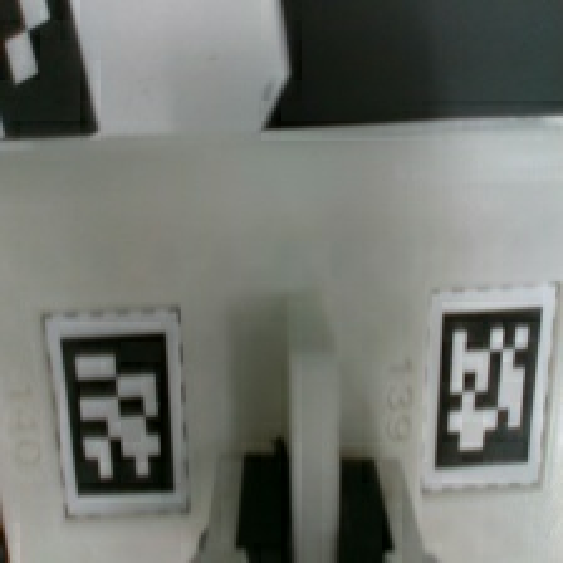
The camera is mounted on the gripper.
depth to the point at (x=415, y=116) - 10.9cm
viewer distance to the point at (x=51, y=46) - 10.2cm
the point at (x=260, y=54) depth - 10.4cm
3D distance between the point at (x=76, y=81) and the point at (x=536, y=56) - 12.2cm
